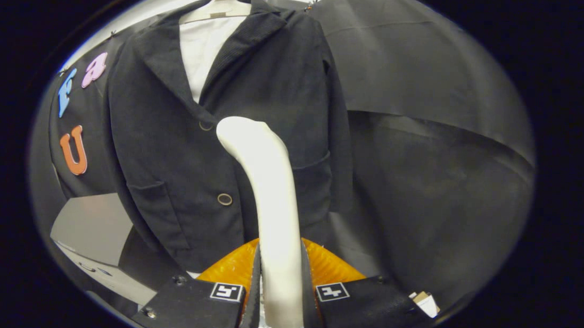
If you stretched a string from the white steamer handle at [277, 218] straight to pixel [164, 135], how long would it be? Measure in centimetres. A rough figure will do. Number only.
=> 18
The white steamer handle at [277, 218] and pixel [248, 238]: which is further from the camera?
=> pixel [248, 238]
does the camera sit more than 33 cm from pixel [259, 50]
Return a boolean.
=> false
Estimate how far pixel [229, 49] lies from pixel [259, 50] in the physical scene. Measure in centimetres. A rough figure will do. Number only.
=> 4
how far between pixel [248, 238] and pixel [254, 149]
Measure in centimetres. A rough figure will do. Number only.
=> 20
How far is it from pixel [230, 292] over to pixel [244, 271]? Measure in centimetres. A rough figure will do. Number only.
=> 3
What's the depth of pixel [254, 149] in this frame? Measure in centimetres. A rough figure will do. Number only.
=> 13
